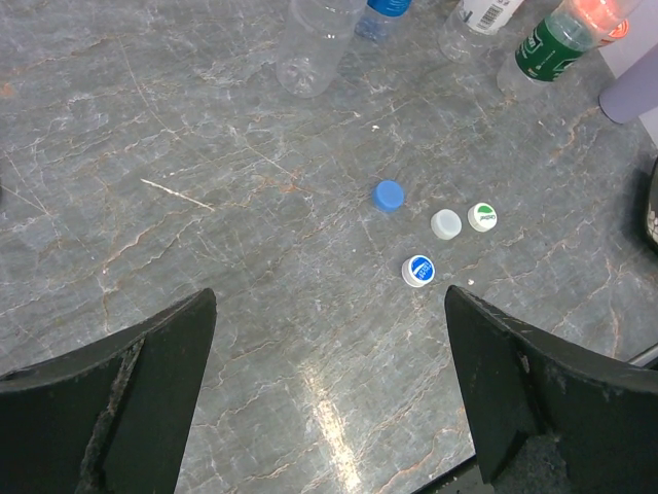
> How far forward of the tool tip is the bottle at pixel column 319, row 33, along the tool axis, in meters?
Roughly 0.288 m.
> Ignoring left-right and up-down, how far ahead of the fingers along the gripper's axis is the white cap at pixel column 446, row 223, in meters?
Roughly 0.217 m.
> What is the current distance between the fingertips and the blue cap at pixel column 387, row 195, in meters?
Roughly 0.287 m.
> Is the bottle at pixel column 319, row 33 on the gripper's line, within 0.012 m? Return a boolean.
False
> For the white cap at pixel column 446, row 223, what's the left/right correction for the gripper, in meters?
0.123 m right.
